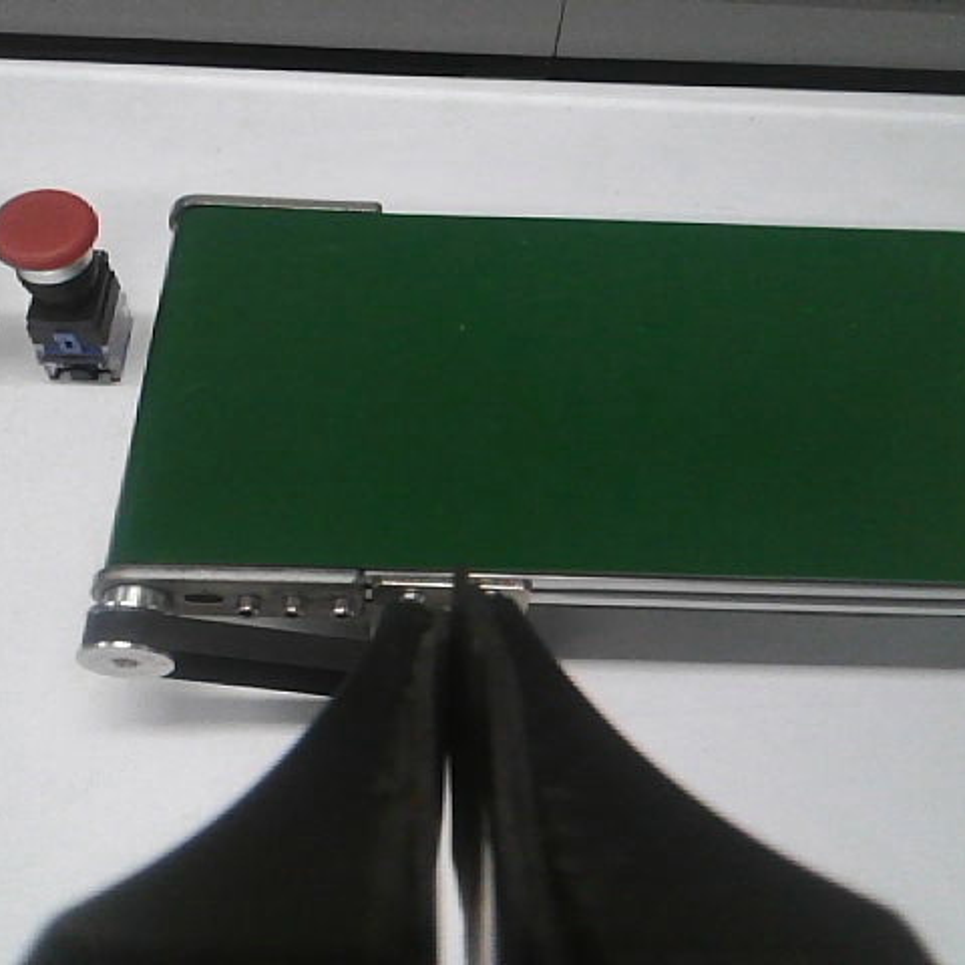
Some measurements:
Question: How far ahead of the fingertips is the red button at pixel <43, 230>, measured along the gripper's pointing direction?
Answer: 26.9cm.

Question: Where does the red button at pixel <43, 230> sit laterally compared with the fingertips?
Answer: 14.1cm to the left.

